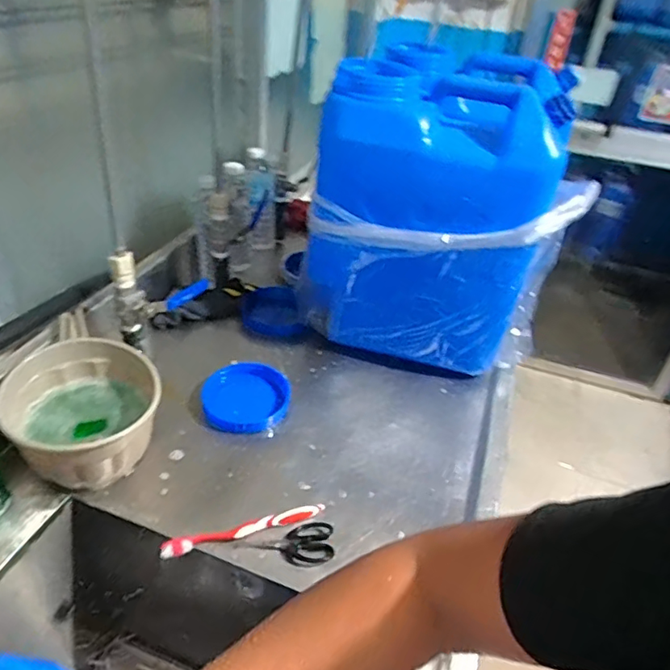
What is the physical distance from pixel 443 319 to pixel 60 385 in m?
0.524

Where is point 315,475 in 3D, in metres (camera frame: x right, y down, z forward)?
(-0.025, 0.181, 0.689)

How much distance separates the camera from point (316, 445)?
727mm

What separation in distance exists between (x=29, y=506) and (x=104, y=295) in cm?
29.3

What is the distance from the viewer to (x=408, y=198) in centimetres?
69.6

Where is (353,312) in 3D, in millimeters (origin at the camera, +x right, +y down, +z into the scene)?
(29, -34, 813)

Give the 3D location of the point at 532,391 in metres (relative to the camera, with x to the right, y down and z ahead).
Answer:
(0.759, 0.216, 2.058)

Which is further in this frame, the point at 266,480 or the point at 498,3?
the point at 498,3

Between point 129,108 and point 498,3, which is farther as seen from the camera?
point 498,3

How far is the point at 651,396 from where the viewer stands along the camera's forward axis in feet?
6.702

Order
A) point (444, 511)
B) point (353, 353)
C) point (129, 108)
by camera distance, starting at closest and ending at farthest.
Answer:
point (444, 511) → point (353, 353) → point (129, 108)

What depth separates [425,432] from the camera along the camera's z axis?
2.493 feet

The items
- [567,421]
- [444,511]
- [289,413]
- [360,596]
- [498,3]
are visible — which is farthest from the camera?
[567,421]

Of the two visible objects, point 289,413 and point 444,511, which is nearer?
point 444,511

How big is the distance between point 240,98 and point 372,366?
0.647 metres

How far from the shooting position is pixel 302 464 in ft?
2.302

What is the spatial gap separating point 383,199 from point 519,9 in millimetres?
1457

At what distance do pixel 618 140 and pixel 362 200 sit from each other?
1125 millimetres

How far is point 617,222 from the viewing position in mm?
2280

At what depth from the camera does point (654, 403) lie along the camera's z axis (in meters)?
1.961

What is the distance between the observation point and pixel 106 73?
4.078 feet

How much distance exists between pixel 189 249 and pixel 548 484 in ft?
4.808

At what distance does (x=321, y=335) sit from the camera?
34.62 inches
